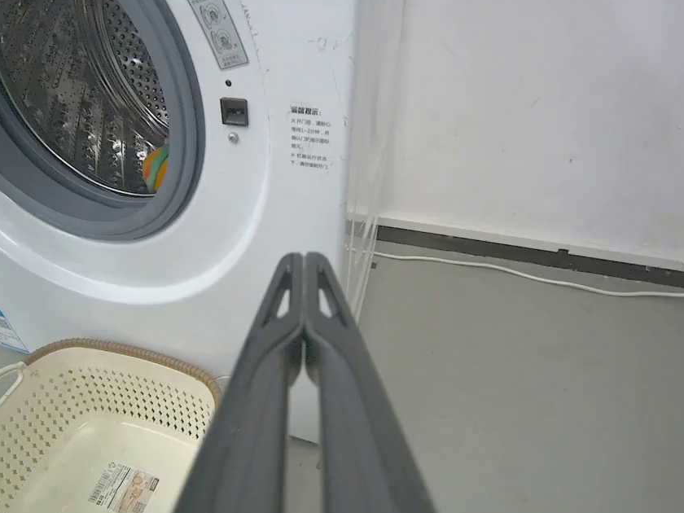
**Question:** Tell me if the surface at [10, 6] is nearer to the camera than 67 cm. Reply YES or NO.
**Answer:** YES.

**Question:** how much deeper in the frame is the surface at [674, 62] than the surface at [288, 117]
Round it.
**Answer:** Around 38 cm.

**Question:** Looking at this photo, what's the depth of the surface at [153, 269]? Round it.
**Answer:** Around 45 cm.

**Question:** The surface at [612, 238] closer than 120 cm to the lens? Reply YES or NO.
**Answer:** YES.

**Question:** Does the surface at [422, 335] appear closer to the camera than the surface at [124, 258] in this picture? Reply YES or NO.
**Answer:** NO.

